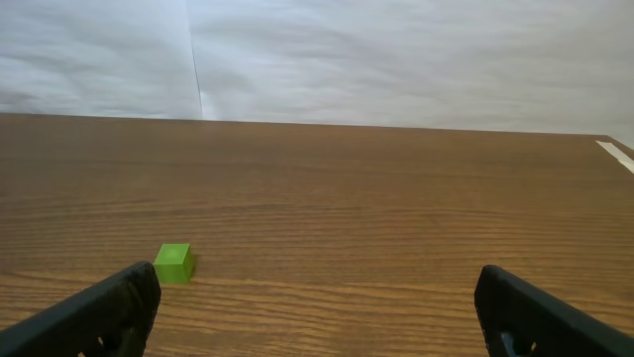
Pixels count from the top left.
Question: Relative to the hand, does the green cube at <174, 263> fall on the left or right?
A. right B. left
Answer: B.

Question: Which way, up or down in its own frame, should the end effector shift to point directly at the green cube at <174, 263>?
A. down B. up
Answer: A.

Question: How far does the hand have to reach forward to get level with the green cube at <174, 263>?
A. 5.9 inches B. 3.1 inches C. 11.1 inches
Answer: A.

